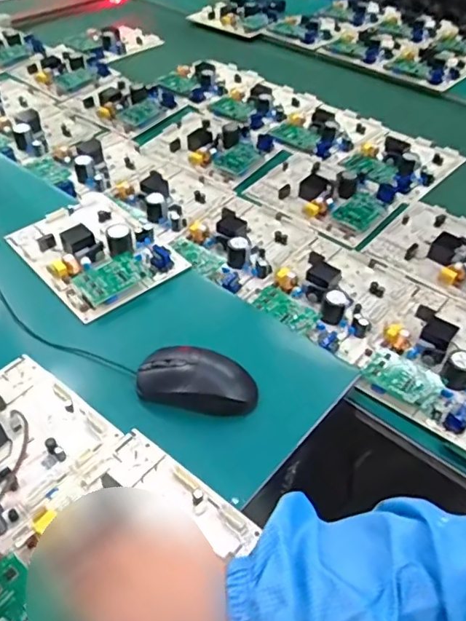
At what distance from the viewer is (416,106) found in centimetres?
110.1

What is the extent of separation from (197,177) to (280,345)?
330mm

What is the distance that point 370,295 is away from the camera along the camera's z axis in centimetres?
64.7

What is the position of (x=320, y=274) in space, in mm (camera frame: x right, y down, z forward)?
(103, -42, 644)

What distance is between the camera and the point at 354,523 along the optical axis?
0.375 meters

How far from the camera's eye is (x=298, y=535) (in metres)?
0.330

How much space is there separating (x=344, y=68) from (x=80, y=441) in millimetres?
1001

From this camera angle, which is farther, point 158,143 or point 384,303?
point 158,143

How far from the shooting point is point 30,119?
912 mm

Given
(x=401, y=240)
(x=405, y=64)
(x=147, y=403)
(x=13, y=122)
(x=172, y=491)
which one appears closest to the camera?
(x=172, y=491)

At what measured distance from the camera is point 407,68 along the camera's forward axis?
108.4 centimetres

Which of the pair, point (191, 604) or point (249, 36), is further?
point (249, 36)

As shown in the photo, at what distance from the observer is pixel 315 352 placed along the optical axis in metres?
0.574

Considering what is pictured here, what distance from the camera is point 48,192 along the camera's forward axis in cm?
73.4

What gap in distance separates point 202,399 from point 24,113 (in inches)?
26.87

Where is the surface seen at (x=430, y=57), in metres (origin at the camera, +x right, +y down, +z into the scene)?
(0.382, -0.491, 1.097)

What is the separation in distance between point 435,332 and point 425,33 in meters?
0.943

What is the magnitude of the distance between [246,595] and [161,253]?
0.395 metres

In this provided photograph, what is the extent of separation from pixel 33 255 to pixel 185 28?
87.5 centimetres

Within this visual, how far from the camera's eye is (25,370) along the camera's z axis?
19.89 inches

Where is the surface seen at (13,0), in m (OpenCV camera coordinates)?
(-0.562, -0.789, 1.382)

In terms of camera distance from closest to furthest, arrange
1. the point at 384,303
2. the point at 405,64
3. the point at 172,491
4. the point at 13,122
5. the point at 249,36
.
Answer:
the point at 172,491, the point at 384,303, the point at 13,122, the point at 405,64, the point at 249,36

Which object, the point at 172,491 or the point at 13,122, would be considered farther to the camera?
the point at 13,122
